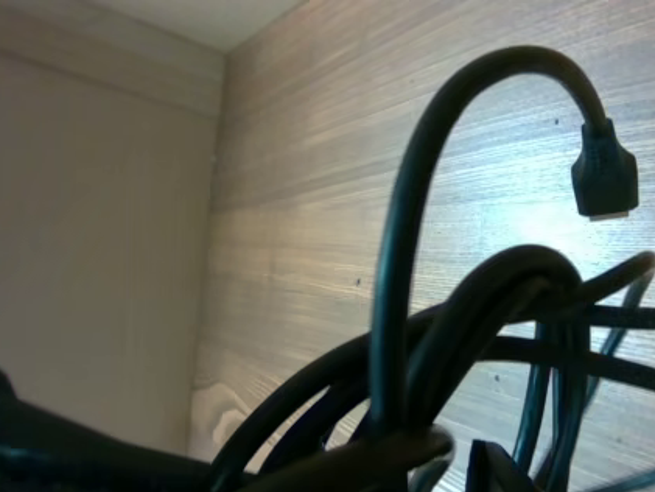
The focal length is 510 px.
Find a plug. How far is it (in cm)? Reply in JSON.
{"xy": [604, 170], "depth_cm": 16.3}
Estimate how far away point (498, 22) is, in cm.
41.8
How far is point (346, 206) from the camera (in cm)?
56.8
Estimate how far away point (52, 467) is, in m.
0.096
